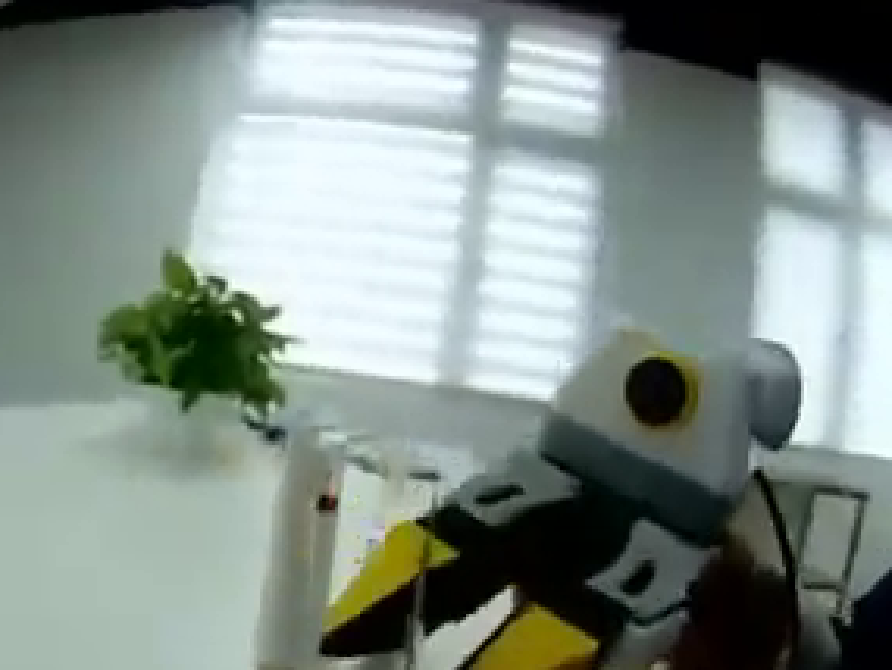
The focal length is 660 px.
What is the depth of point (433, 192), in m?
2.602
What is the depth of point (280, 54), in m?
2.617
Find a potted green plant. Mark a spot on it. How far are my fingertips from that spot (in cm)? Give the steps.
Where the fingertips would meet: at (377, 658), depth ≈ 12.4 cm
Potted green plant: at (195, 339), depth ≈ 113.8 cm
Ahead = object depth − fingertip depth = 113.8 − 12.4 = 101.4 cm
Right of the fingertips ≈ -34.2 cm
Down from the fingertips ≈ -16.2 cm
Distance = √(ahead² + right² + down²) = √(101.4² + (-34.2)² + (-16.2)²) = 108.2 cm
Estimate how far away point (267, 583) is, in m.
0.364
